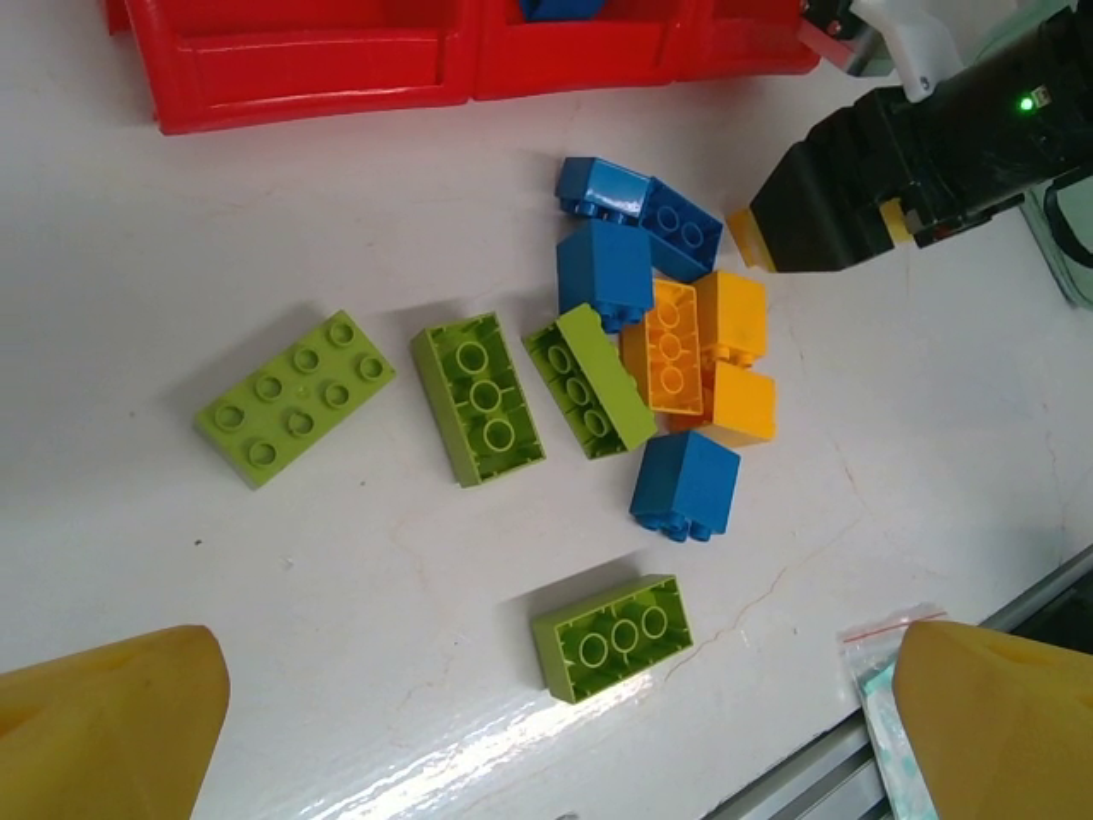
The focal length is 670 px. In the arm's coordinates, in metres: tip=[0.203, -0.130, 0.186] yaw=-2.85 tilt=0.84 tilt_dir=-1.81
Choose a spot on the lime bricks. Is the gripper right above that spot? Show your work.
Lime bricks: pixel (480, 398)
Spot straight below the gripper: (321, 611)
Offset right in the image ≈ 0.052 m
Offset up in the image ≈ 0.080 m
Image right, in the arm's axes = (cos(yaw), sin(yaw)) = (cos(-2.85), sin(-2.85)) = (-0.958, -0.287)
Image up, in the arm's axes = (-sin(yaw), cos(yaw)) = (0.287, -0.958)
Move = offset right × image right + offset up × image up = 0.052 × (-0.958, -0.287) + 0.080 × (0.287, -0.958) = (-0.027, -0.092) m
New position = tip + move = (0.203, -0.130) + (-0.027, -0.092) = (0.176, -0.222) m
Length of the move = √((-0.027)² + (-0.092)²) = 0.096 m
Lined up (within 0.02 m)? 0.096 ≥ 0.02, so no
